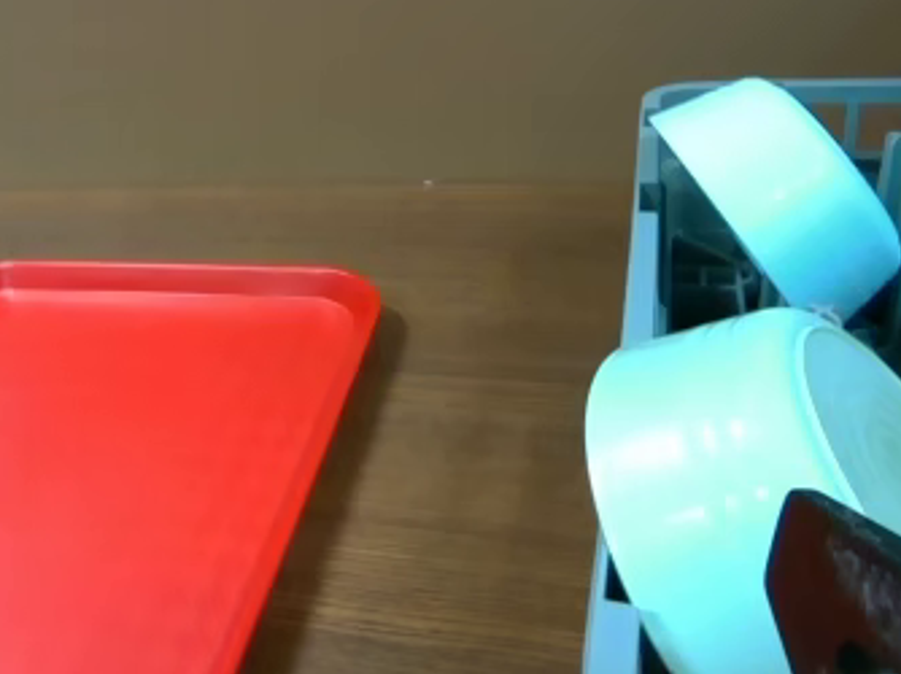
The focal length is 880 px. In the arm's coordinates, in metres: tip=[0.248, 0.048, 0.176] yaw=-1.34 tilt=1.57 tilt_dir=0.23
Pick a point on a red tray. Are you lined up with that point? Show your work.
Red tray: pixel (103, 397)
Spot straight below the gripper: below the picture
Offset right in the picture: about -0.151 m
Offset up in the picture: about 0.292 m
Picture right, in the arm's axes = (cos(yaw), sin(yaw)) = (cos(-1.34), sin(-1.34)) = (0.229, -0.973)
Picture up, in the arm's axes = (-sin(yaw), cos(yaw)) = (0.973, 0.229)
Move = offset right * picture right + offset up * picture up = -0.151 * (0.229, -0.973) + 0.292 * (0.973, 0.229) = (0.250, 0.214) m
New position = tip + move = (0.248, 0.048) + (0.250, 0.214) = (0.498, 0.262) m
Distance to move = sqrt(0.250^2 + 0.214^2) = 0.329 m
Lined up (within 0.02 m)? 0.329 >= 0.02, so no
